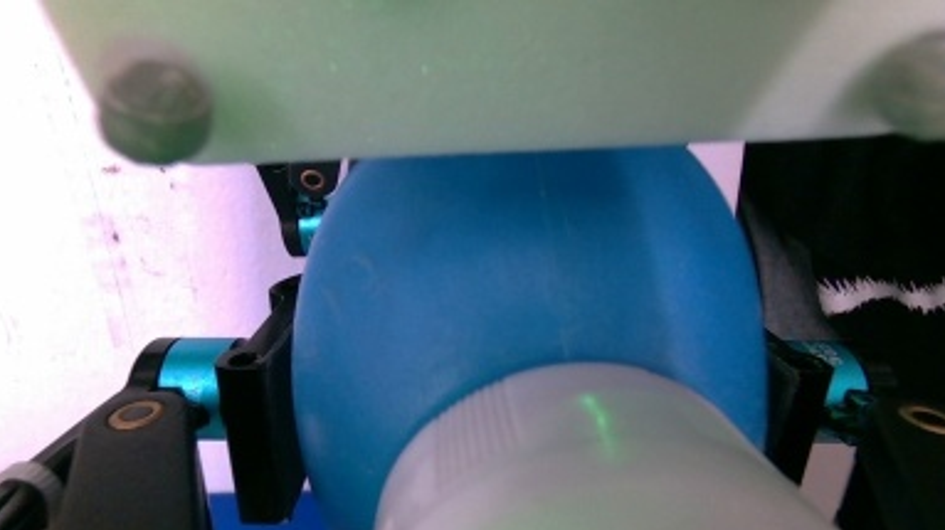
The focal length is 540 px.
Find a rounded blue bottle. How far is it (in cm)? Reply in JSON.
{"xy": [504, 265], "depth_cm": 7.6}
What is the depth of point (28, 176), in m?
0.245
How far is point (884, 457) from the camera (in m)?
0.074
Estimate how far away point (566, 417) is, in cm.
6.4
